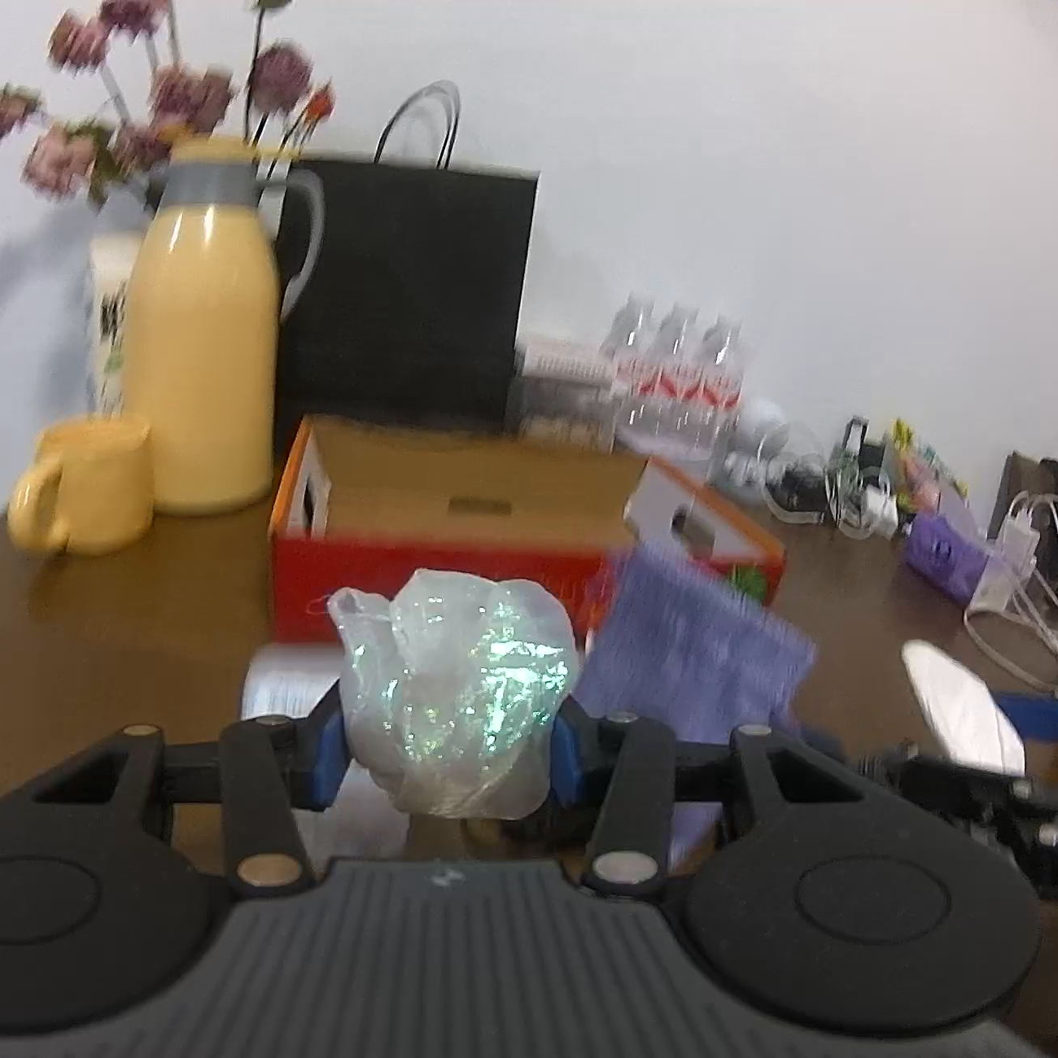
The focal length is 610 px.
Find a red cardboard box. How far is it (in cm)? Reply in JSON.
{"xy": [370, 504], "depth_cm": 53.6}
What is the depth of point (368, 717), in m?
0.118
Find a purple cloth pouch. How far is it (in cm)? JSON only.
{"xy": [944, 556], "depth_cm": 54.1}
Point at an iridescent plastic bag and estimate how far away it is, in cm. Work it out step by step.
Location: (461, 674)
Edge pixels: (341, 692), (564, 696)
Apparent span = sqrt((564 - 341)^2 + (696 - 692)^2) = 223 px
Physical span: about 4.7 cm
Distance = focal length * physical span / apparent span = 610 * 4.7 / 223 = 12.9 cm
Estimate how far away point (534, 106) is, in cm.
58.0
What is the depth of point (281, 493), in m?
0.353
